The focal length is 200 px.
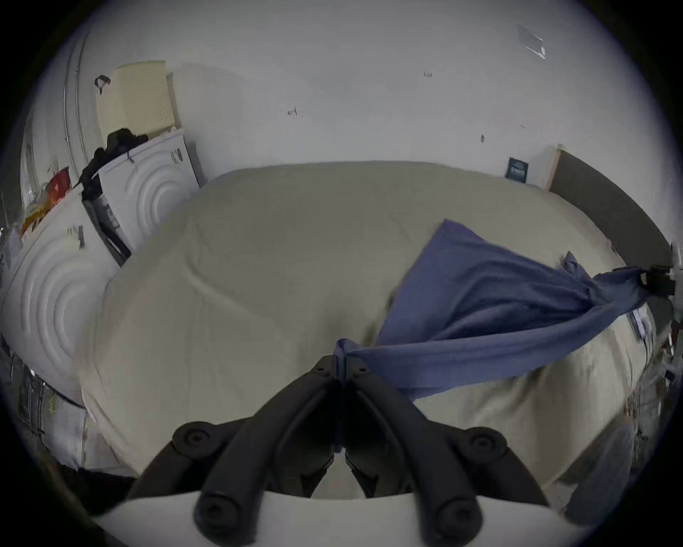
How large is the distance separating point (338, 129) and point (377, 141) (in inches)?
7.82

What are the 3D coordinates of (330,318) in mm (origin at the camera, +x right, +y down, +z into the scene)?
(-15, 58, 258)

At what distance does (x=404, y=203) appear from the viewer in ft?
1.59

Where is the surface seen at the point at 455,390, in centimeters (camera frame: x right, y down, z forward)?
(13.4, 13.7, 18.8)

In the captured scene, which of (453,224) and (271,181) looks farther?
(271,181)

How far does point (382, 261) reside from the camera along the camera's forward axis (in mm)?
329

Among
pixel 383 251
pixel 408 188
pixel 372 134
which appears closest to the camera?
pixel 383 251

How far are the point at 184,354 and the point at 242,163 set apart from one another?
3.507 feet

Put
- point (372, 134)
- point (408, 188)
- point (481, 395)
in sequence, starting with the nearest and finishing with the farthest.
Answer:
1. point (481, 395)
2. point (408, 188)
3. point (372, 134)

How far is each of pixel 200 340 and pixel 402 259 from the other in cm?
34.5

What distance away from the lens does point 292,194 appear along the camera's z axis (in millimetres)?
558

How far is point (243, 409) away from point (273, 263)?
23.7 centimetres

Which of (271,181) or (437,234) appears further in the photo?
(271,181)

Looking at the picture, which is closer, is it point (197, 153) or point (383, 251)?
point (383, 251)

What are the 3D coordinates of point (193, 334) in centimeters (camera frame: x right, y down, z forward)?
(-22.5, 9.2, 24.4)

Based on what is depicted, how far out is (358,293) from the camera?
0.28 metres

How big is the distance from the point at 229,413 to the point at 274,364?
0.09m

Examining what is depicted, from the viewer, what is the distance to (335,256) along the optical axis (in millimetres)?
343

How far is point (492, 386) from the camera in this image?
0.18 metres

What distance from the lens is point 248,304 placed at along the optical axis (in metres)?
0.28

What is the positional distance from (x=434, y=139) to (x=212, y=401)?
120.6 centimetres

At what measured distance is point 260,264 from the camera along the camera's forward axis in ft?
1.12

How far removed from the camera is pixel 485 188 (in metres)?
0.61
